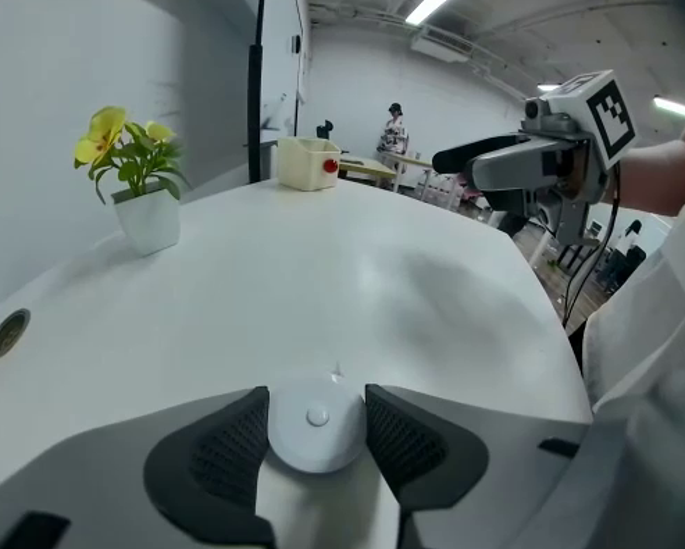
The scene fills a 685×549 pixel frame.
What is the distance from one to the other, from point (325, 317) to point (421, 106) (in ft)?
15.762

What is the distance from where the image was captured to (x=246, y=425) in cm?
6.4

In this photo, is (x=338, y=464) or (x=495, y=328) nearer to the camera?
(x=338, y=464)

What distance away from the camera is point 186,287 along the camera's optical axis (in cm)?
15.5

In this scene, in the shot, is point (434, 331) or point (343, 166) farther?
point (343, 166)

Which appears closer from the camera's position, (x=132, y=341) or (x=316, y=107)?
(x=132, y=341)

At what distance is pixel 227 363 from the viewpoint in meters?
0.112

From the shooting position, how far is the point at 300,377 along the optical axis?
9.7 centimetres

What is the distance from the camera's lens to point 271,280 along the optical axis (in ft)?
0.603

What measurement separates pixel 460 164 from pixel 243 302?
24.2 cm

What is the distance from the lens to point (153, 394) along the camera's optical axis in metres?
0.082

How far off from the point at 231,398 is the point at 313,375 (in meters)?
0.042

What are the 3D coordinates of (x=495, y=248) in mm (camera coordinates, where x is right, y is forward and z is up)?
(291, 362, 51)

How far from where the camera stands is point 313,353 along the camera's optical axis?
132 mm

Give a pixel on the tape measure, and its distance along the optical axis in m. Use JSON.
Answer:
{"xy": [316, 424], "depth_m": 0.080}

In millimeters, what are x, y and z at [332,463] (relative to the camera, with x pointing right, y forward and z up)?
(-2, 72, -82)

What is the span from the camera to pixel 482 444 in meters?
0.044

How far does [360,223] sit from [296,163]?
0.686 feet
